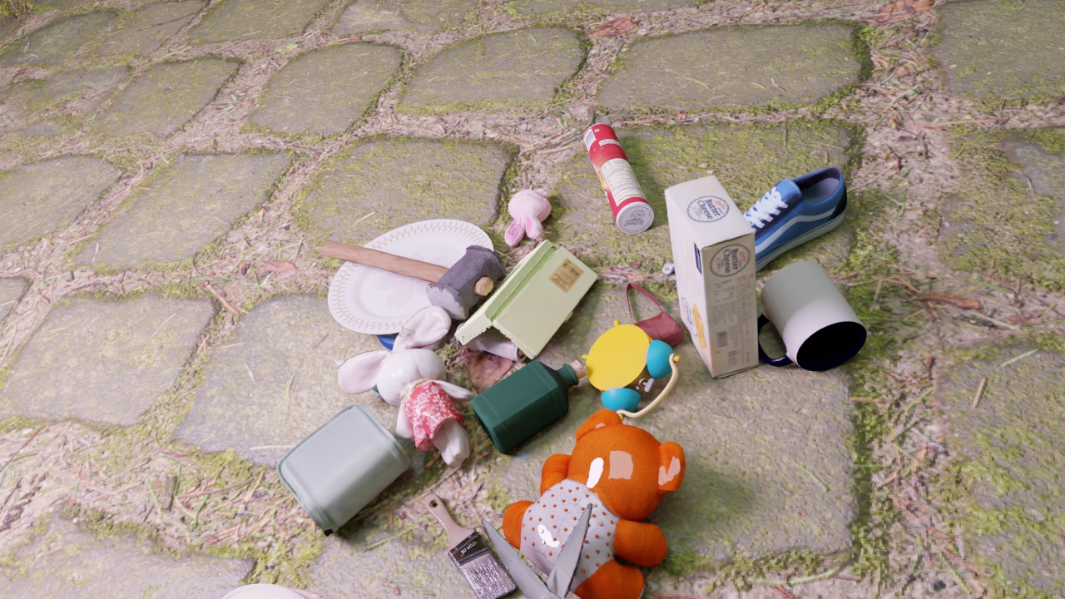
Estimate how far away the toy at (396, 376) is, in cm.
88.9
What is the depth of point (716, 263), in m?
0.800
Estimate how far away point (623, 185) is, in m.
1.091
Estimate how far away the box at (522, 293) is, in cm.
96.1
